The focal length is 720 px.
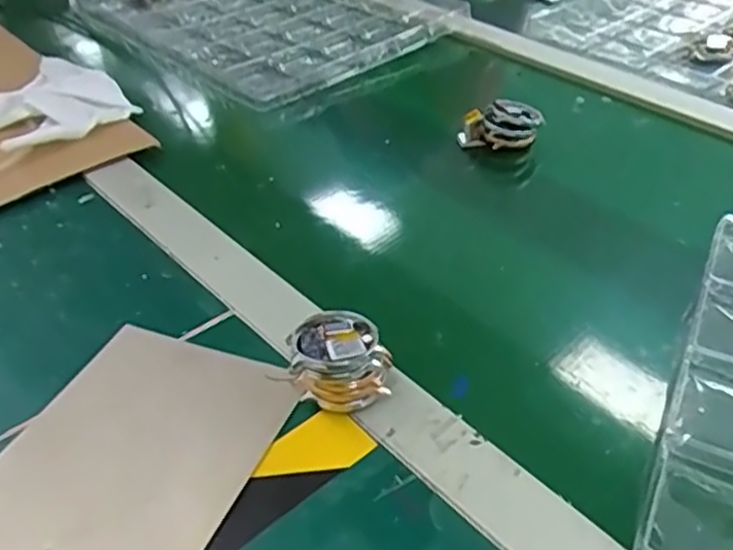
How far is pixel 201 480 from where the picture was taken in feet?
1.19

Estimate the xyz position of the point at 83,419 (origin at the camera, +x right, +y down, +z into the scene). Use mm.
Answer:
(-152, 78, 399)

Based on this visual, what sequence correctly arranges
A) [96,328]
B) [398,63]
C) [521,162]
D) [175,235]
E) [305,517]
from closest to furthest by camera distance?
1. [305,517]
2. [96,328]
3. [175,235]
4. [521,162]
5. [398,63]

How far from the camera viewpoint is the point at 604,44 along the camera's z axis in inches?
30.42

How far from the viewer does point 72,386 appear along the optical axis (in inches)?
16.44

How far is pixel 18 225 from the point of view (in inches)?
21.74

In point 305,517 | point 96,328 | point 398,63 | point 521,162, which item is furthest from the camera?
point 398,63

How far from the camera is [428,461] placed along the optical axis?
36.5 cm

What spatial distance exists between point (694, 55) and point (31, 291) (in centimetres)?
66.0

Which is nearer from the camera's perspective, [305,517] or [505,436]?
[305,517]

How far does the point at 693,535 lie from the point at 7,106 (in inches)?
25.67

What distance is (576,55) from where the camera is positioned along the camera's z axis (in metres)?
0.76

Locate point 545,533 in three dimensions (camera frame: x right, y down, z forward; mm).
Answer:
(83, 120, 330)

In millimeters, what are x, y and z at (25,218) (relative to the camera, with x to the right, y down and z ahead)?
(-255, -42, 555)

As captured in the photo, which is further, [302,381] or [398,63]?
[398,63]

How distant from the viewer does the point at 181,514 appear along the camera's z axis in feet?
1.14

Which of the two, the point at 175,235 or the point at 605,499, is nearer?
the point at 605,499

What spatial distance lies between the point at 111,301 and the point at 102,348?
5.0cm

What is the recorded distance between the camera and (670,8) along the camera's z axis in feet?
2.81

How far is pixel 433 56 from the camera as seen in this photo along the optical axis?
2.720 feet

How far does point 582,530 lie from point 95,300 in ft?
1.11

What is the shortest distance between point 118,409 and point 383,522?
0.16m

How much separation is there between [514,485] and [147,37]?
0.72 meters
